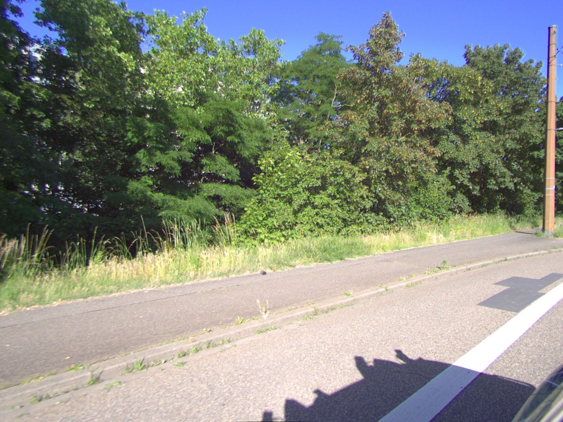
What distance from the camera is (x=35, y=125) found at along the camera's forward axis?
15.0 metres

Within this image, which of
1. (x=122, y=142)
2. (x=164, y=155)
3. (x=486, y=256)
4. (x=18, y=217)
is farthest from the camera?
(x=122, y=142)

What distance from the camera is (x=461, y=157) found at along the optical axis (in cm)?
2166

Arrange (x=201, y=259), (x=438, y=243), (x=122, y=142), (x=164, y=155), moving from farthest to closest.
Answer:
1. (x=122, y=142)
2. (x=164, y=155)
3. (x=438, y=243)
4. (x=201, y=259)

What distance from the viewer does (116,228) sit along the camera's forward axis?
49.3 feet

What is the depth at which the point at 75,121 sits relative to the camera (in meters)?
16.9

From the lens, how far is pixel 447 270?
837 centimetres

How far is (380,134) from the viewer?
50.4ft

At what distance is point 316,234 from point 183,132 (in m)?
10.3

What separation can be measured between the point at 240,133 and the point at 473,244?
40.4 ft

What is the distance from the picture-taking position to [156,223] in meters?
15.4

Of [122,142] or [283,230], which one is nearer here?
[283,230]

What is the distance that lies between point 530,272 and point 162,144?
49.1 ft

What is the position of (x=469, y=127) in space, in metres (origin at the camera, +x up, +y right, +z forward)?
(5.33, 12.50, 23.35)

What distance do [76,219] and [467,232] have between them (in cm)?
1739

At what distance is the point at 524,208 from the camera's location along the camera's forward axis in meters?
33.1

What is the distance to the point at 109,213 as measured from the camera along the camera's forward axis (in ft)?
57.6

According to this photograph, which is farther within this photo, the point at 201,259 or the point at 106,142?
the point at 106,142

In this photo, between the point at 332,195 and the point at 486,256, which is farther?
the point at 332,195

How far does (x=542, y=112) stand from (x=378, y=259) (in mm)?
22235

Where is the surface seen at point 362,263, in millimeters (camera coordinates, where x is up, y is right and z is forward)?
(-1299, 2081, 9074)

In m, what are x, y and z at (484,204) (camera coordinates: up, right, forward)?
(0.47, 15.33, 26.73)

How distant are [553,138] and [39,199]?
86.0ft
